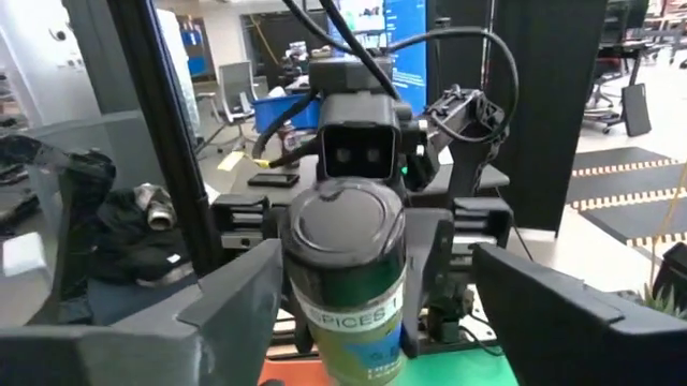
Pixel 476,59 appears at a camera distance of 207.4 centimeters.
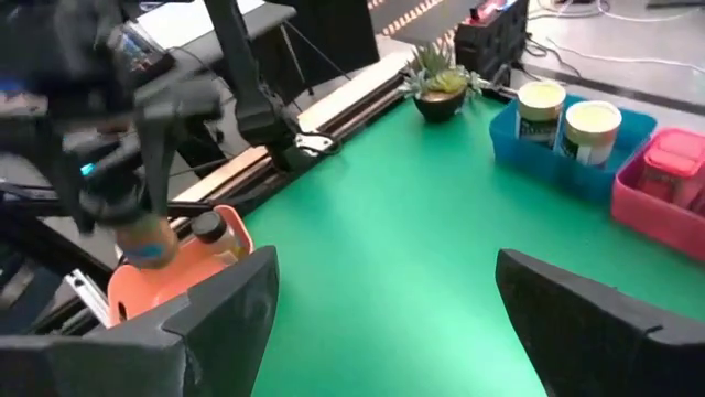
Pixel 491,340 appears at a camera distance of 41.3 centimeters.
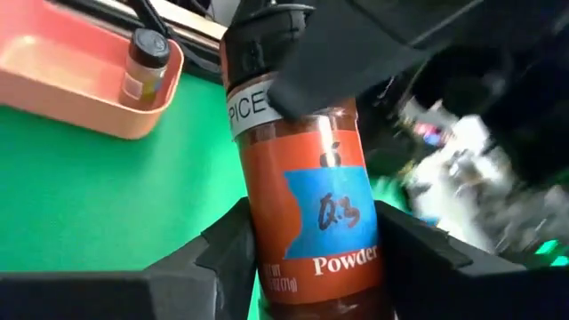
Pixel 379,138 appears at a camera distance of 16.3 centimeters.
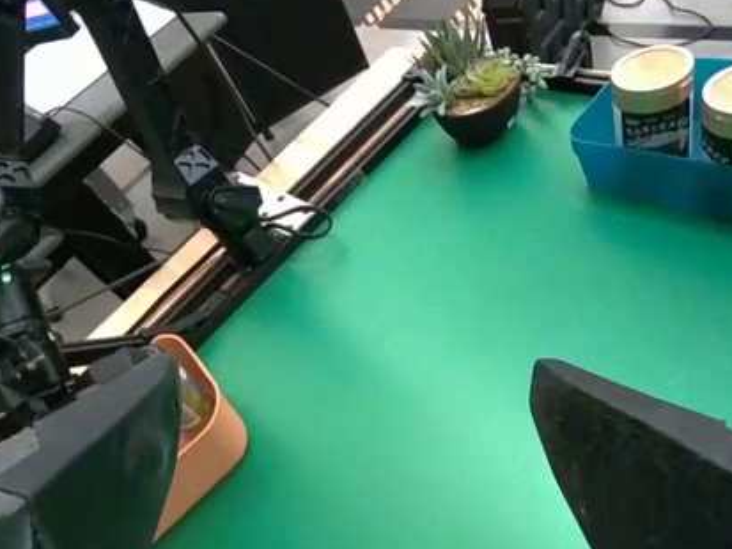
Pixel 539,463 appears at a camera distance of 44.2 centimeters.
